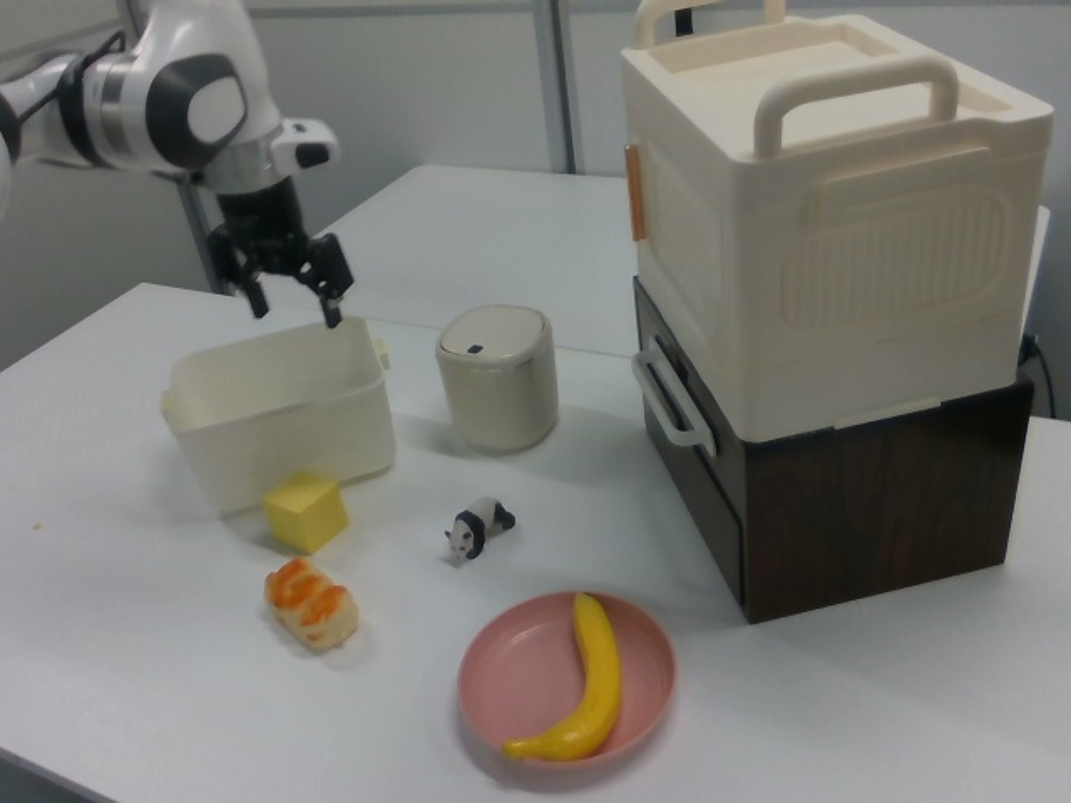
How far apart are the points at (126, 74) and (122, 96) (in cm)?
1.9
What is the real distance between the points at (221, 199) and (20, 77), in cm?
19.7
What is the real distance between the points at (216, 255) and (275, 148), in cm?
16.6
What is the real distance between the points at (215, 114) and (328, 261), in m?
0.198
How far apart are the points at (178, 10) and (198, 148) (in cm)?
11.7
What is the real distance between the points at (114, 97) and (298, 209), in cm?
22.3
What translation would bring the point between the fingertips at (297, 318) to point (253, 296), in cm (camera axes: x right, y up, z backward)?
-4.5, 2.3, 0.5
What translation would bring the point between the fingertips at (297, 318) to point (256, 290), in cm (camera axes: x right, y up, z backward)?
-4.3, 3.0, 0.1
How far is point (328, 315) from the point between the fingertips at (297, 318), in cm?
5.3
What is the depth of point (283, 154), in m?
0.952
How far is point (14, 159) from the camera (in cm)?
82.2
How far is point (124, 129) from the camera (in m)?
0.823
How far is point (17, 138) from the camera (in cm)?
81.9
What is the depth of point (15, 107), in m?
0.816
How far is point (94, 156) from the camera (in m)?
0.858
